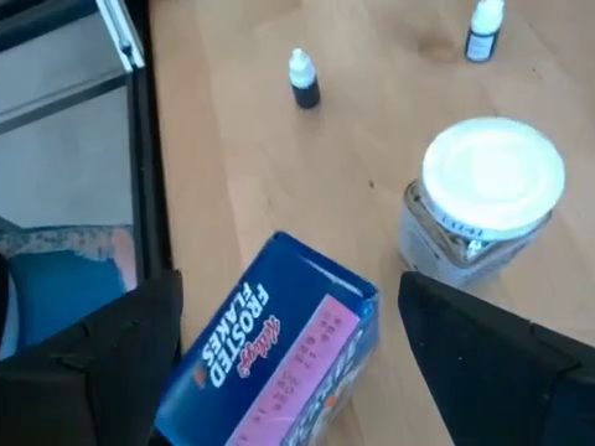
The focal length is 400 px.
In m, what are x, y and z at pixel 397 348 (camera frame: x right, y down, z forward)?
(0.055, 0.070, 0.230)

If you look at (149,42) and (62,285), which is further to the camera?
(62,285)

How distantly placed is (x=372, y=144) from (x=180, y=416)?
0.22 m

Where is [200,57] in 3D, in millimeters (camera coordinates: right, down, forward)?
(-88, -150, 355)

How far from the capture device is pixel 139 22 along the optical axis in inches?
14.92

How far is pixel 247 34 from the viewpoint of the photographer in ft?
1.16

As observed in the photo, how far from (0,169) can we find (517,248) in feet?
6.23

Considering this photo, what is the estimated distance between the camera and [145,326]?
0.08 m

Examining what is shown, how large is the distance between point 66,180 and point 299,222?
57.44 inches

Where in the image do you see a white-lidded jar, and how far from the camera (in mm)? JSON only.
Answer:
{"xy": [482, 200], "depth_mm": 144}

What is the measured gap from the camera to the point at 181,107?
13.25 inches

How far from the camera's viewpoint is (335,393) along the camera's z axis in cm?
15.3

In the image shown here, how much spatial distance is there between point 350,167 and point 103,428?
24.0 cm

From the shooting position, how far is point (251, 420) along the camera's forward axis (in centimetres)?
11.3

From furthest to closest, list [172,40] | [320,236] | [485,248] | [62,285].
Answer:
[62,285], [172,40], [320,236], [485,248]

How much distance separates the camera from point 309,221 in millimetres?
271

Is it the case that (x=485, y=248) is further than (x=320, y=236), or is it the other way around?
(x=320, y=236)

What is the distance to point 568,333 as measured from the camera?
21.9 centimetres
